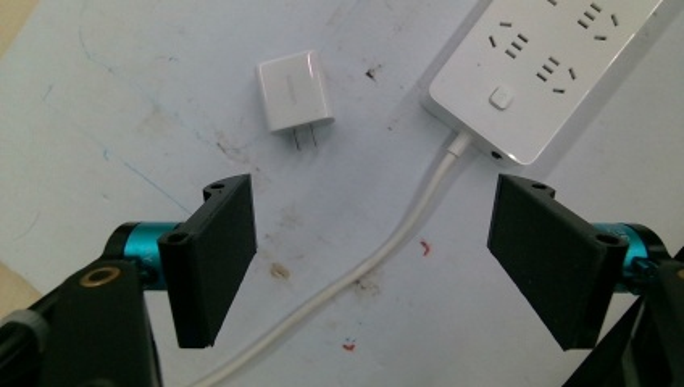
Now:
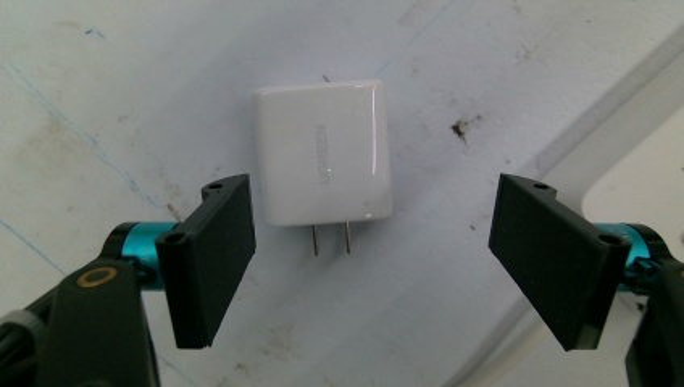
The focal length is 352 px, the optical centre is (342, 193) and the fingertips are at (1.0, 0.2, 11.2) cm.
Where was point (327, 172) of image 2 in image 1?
[295, 98]
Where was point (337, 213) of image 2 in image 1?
[304, 117]
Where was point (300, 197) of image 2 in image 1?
[284, 113]
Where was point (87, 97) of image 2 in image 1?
[171, 92]
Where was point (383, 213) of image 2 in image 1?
[326, 114]
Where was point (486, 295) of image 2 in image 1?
[407, 170]
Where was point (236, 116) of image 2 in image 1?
[249, 88]
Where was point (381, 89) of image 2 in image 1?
[316, 54]
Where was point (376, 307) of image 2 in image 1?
[342, 185]
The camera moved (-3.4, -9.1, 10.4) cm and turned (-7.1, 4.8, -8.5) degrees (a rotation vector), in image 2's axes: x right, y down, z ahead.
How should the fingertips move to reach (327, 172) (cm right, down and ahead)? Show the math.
In image 1: (295, 98)
Lens distortion: small
Corrected for the turn = (295, 98) rotated by (7.1, -4.8, 8.5) degrees = (281, 39)
Disparity in y = 39 - 172 = -133 px
Pixels from centre = 39 - 193 = -154 px
Depth = (focal length * move down - pixels from centre * move ahead) / disparity = (352 * (-9.1) - (-154) * 10.4) / (-133) = (-3203.2 - (-1601.6)) / (-133) = -1601.6 / (-133) = 12.0 cm
Right of the camera = (x - centre x) * depth / focal length = (327 - 342) * 12.0 / 352 = -0.5 cm
Down from the camera = (y - centre y) * depth / focal length = (172 - 193) * 12.0 / 352 = -0.7 cm
Offset = (right, down, depth) - fingertips = (-0.5, -0.7, 12.0) - (1.0, 0.2, 11.2) = (-1.5, -0.9, 0.8) cm
If I closed now, would that point be between the fingertips? maybe
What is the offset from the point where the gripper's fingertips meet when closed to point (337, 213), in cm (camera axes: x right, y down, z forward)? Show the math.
In image 1: (304, 117)
Lens distortion: small
Corrected for the turn = (304, 117) rotated by (7.1, -4.8, 8.5) degrees = (288, 61)
Disparity in y = 61 - 213 = -152 px
Pixels from centre = 61 - 193 = -132 px
Depth = (focal length * move down - pixels from centre * move ahead) / disparity = (352 * (-9.1) - (-132) * 10.4) / (-152) = (-3203.2 - (-1372.8)) / (-152) = -1830.4 / (-152) = 12.0 cm
Right of the camera = (x - centre x) * depth / focal length = (337 - 342) * 12.0 / 352 = -0.2 cm
Down from the camera = (y - centre y) * depth / focal length = (213 - 193) * 12.0 / 352 = 0.7 cm
Offset = (right, down, depth) - fingertips = (-0.2, 0.7, 12.0) - (1.0, 0.2, 11.2) = (-1.2, 0.5, 0.8) cm
If I closed now, would that point be between the fingertips? maybe
